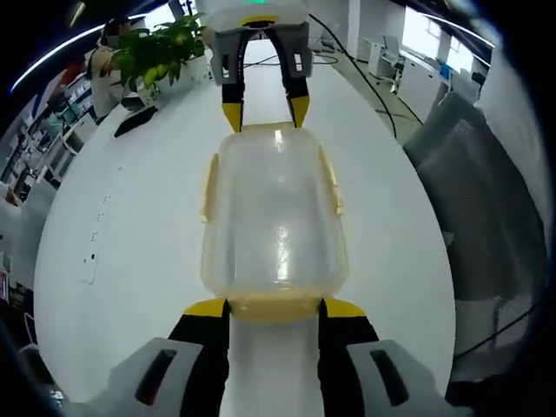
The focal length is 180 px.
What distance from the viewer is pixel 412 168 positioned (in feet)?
0.821

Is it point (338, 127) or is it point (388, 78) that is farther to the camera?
point (388, 78)

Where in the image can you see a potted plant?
[160,48]

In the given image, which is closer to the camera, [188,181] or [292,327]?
[292,327]

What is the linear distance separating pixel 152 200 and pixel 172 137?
16.3cm

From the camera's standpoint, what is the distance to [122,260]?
199mm

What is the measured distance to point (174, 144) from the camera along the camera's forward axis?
0.309 meters

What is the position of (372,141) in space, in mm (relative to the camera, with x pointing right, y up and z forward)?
(176, 135, 282)

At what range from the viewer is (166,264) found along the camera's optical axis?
196 millimetres

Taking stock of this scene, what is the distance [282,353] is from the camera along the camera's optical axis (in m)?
0.146

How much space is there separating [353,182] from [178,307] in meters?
0.275

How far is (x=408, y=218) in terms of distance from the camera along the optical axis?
207 millimetres

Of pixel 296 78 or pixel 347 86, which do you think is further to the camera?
pixel 347 86

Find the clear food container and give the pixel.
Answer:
(274, 217)

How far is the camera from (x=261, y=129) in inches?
7.47

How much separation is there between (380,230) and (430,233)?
9.3 cm

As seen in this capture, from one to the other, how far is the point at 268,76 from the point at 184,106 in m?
0.271

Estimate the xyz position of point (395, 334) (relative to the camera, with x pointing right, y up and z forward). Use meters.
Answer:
(0.135, -0.133, 0.141)

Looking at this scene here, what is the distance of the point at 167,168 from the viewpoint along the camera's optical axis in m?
0.276
